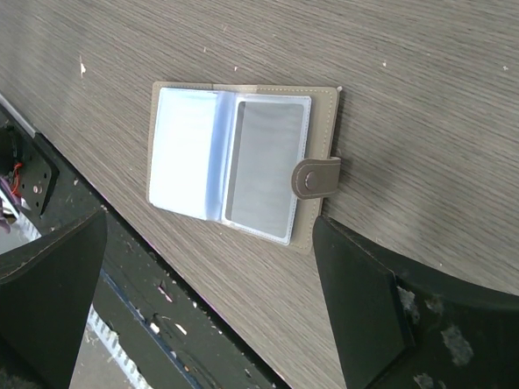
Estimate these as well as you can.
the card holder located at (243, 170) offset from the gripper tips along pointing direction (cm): 9.1
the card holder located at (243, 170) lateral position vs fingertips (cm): 2.3 right
